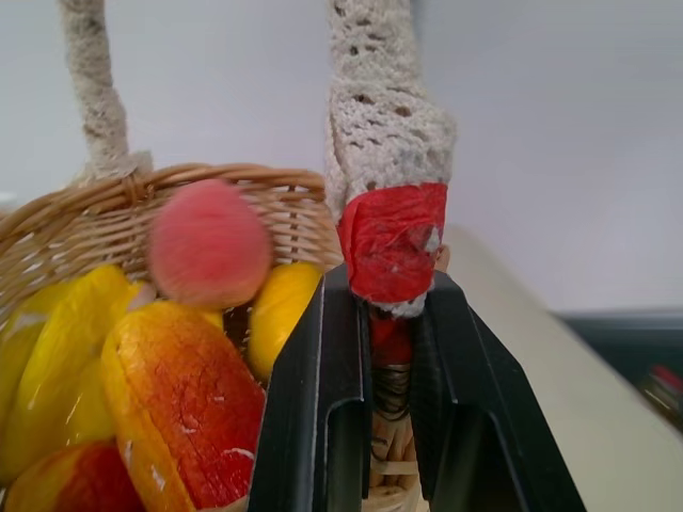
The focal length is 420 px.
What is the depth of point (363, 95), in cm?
7.0
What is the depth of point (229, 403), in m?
0.141
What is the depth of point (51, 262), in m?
0.191
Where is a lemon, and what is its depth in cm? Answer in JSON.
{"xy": [290, 285], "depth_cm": 22.7}
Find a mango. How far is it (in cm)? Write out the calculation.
Pixel: (184, 394)
Opposite edges: (114, 422), (260, 387)
Size in the image = √((260 − 114)² + (422 − 387)²) = 150 px
Actual size ≈ 4.9 cm
Depth = focal length × actual size / size in the image = 420 × 4.9 / 150 = 13.7 cm
